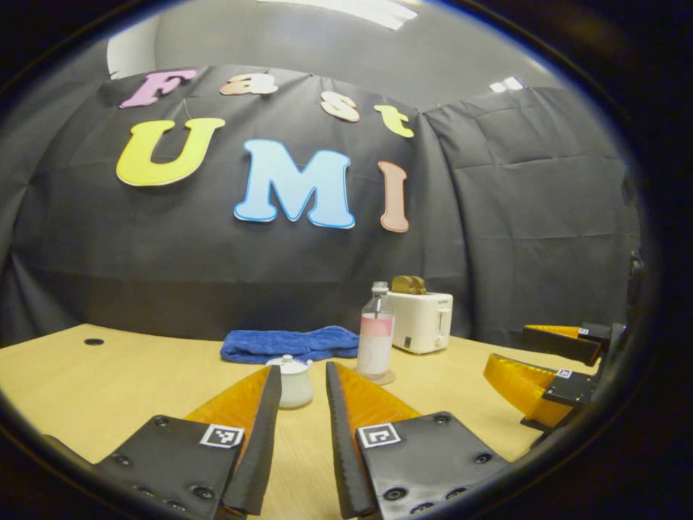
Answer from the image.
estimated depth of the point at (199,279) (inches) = 21
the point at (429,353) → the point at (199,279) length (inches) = 26
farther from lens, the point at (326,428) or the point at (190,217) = point at (190,217)
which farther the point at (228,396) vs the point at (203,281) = point at (203,281)
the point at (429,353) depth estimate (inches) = 21
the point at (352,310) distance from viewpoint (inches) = 29
